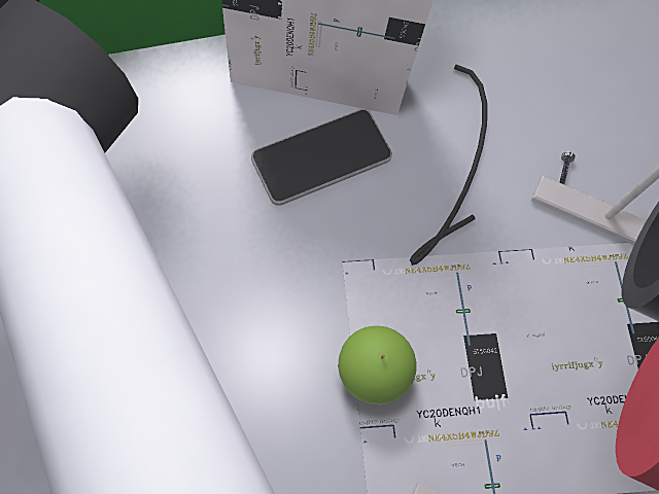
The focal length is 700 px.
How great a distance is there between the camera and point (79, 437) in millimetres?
239

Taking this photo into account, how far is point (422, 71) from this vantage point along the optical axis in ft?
2.73

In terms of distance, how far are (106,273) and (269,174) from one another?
48.7cm

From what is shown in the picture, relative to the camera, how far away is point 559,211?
774mm

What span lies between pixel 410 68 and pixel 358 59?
0.176 feet

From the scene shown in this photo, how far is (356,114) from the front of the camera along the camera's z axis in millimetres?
795

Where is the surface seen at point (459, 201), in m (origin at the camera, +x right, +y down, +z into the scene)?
(0.141, -0.050, 0.767)

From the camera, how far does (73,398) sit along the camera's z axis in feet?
0.81

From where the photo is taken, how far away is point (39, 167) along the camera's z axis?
321 mm

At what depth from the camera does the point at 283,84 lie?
0.79m

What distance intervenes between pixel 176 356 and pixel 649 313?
0.955 feet

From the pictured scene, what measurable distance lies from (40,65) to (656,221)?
389 mm

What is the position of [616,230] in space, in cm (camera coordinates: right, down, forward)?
(30.6, -1.8, 76.4)

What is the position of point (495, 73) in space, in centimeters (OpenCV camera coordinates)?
(19.6, -20.5, 83.8)

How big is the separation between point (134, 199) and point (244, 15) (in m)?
0.23

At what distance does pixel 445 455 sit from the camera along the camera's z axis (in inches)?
26.69

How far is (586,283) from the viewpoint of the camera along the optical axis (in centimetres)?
75.1

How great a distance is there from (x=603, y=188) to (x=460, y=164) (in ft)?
0.53
